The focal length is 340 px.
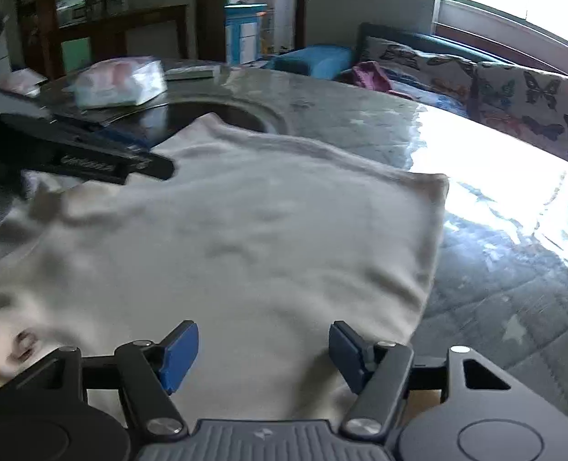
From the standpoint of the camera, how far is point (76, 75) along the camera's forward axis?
2.174 ft

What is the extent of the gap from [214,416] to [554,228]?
1.179 feet

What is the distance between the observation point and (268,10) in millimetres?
3500

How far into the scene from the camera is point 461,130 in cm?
44.6

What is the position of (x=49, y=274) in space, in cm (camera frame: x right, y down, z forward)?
(-14.9, 2.7, 17.7)

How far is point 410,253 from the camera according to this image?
22.0 cm

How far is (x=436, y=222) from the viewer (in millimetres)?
246

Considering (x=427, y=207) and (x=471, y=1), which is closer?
(x=427, y=207)

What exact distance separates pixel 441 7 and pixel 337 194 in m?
2.481

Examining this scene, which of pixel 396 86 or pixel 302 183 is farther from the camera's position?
pixel 396 86

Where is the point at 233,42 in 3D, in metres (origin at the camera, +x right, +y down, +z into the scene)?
(-0.450, -1.788, 2.828)

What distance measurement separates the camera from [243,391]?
142mm

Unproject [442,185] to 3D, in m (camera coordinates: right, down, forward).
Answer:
(0.142, -0.041, 0.278)

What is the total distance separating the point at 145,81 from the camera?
43.8cm

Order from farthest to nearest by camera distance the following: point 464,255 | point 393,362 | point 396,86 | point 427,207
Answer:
point 396,86 > point 427,207 > point 464,255 > point 393,362

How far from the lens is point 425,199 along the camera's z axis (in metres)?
0.273

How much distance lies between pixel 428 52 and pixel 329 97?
4.815ft

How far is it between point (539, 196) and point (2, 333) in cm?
51.3

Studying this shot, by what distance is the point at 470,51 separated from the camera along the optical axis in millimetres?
1429

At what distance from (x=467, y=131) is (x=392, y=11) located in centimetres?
161.2

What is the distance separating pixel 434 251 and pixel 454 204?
9.3 centimetres

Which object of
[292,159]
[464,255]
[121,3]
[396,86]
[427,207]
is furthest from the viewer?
[121,3]

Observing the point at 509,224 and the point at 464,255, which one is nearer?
the point at 464,255
